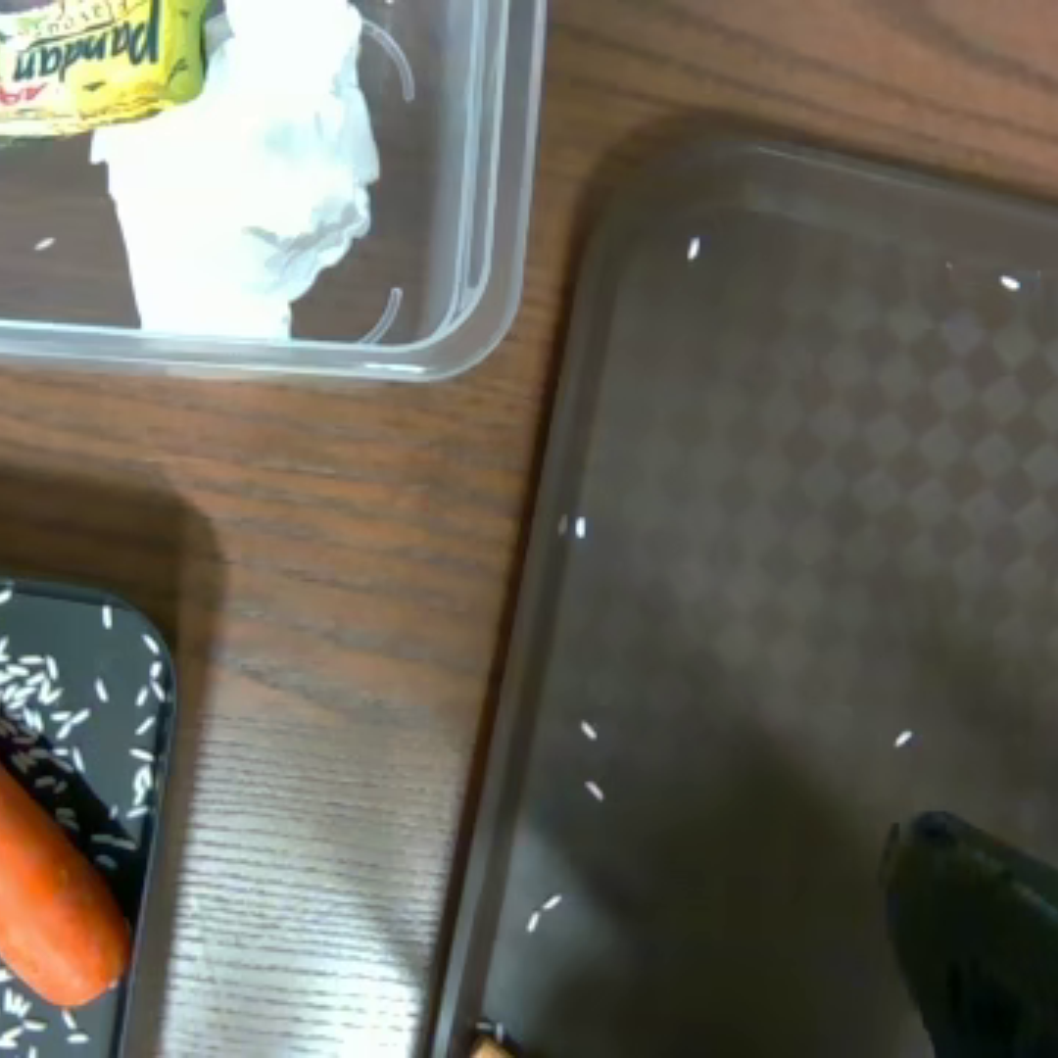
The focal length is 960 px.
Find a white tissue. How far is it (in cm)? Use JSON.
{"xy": [242, 171], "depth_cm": 24.7}
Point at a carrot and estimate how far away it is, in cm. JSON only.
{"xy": [54, 930], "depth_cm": 24.6}
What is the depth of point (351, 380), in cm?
27.6
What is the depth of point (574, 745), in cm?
28.2
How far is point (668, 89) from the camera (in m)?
0.282
